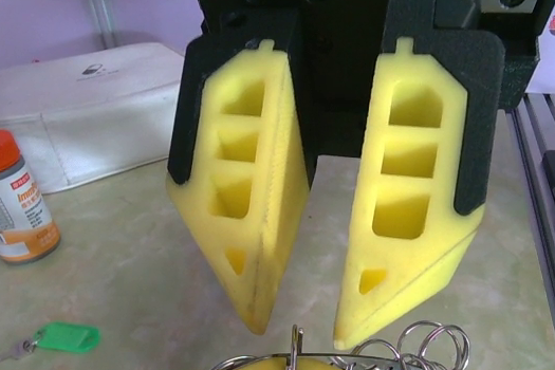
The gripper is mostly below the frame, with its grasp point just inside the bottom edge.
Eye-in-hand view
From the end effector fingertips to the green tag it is 25.3 centimeters.
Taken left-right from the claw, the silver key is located 18.9 centimeters to the left.
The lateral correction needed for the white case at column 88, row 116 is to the left.
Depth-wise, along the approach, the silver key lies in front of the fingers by 14.2 centimeters.
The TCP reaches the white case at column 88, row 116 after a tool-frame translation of 22.2 centimeters to the left, 4.4 centimeters down and 37.7 centimeters forward.
